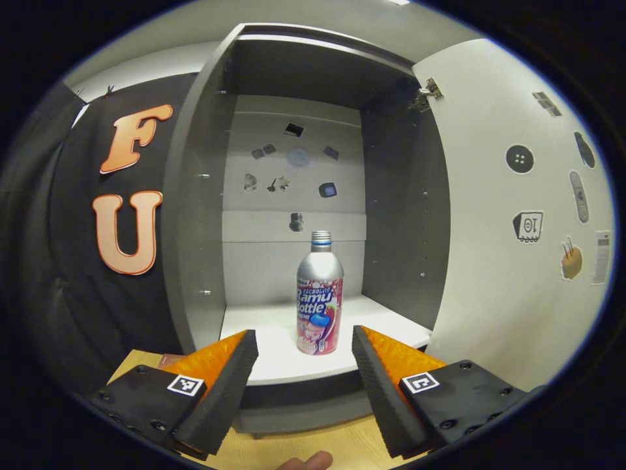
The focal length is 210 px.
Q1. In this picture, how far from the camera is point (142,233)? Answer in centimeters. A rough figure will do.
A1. 51

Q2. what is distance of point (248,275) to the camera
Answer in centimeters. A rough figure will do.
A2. 45

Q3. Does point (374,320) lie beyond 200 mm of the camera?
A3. yes

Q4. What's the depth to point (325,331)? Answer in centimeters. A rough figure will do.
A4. 25

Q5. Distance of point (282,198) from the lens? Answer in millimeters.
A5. 477

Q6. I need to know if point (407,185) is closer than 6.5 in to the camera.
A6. no

